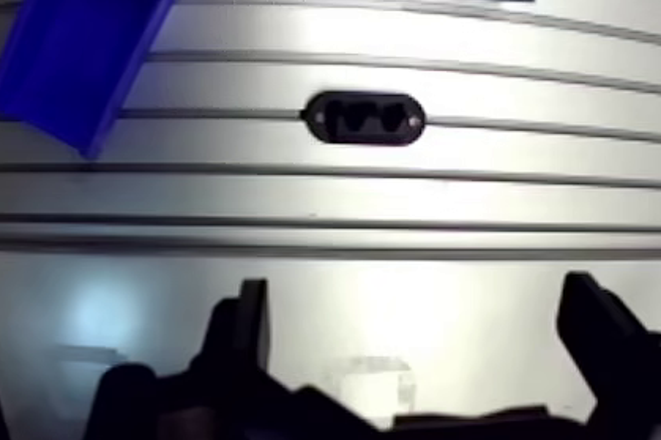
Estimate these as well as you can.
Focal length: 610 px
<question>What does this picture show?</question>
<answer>It shows an open black gripper over a silvery, grooved surface with a small black oblong piece and part of a blue tray-like object on it.</answer>
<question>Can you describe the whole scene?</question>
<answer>A dark two-fingered gripper reaches in from the bottom of the view, with its jaws open above a shiny, silvery surface. The far part of the surface has long parallel grooves, and a black rounded piece with dark openings sits on it. Part of a blue, tray-like object is visible in the top left corner.</answer>
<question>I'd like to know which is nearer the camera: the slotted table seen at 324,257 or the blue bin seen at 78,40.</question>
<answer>The blue bin</answer>
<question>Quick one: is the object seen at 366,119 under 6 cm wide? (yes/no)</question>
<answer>Yes</answer>
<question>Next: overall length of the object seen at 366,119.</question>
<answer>Roughly 11.0 cm</answer>
